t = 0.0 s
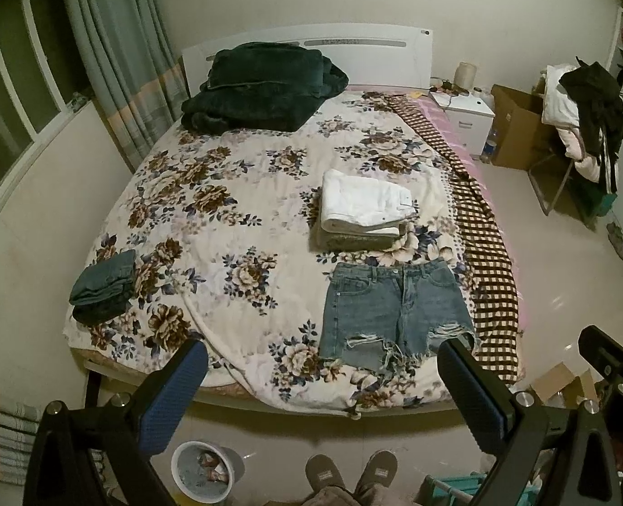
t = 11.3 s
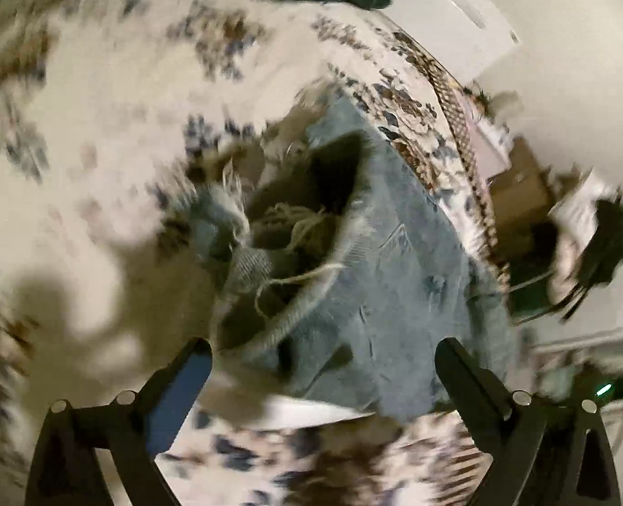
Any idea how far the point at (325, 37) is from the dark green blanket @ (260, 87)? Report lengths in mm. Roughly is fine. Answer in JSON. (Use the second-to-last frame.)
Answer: {"result_mm": 739}
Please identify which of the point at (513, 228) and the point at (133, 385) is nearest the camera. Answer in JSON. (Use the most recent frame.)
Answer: {"result": "point at (133, 385)"}
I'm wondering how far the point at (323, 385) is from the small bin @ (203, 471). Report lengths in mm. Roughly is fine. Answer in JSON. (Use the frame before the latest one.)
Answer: {"result_mm": 737}
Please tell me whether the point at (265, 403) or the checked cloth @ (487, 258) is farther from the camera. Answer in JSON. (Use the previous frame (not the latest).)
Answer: {"result": "checked cloth @ (487, 258)"}
